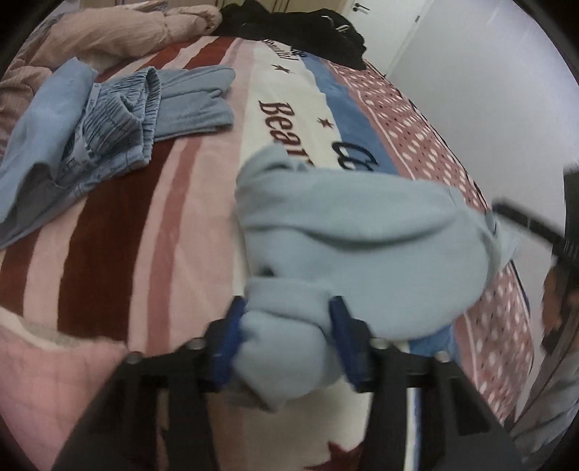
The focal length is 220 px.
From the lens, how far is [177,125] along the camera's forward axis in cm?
19.8

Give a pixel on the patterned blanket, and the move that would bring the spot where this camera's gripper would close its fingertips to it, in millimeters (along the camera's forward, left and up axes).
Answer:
(127, 217), offset (15, 131, 56)

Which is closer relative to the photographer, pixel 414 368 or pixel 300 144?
pixel 414 368

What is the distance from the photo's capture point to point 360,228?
0.151m

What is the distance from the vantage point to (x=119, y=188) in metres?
0.154

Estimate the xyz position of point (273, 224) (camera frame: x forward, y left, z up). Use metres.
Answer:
(0.137, 0.009, 0.012)

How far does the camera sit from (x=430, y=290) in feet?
0.515

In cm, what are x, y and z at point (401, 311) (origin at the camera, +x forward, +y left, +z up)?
(14.3, -8.4, -5.0)

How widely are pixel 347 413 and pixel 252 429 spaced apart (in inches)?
2.61

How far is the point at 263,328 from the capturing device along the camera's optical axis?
0.324ft

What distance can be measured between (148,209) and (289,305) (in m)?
0.137

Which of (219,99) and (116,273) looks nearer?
(116,273)

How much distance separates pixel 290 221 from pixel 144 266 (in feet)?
0.355

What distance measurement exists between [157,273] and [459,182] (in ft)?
1.645

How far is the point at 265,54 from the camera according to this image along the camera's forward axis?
0.433 m

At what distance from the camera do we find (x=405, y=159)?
30.4 centimetres

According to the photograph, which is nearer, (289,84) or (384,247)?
(384,247)

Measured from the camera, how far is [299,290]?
0.115 meters
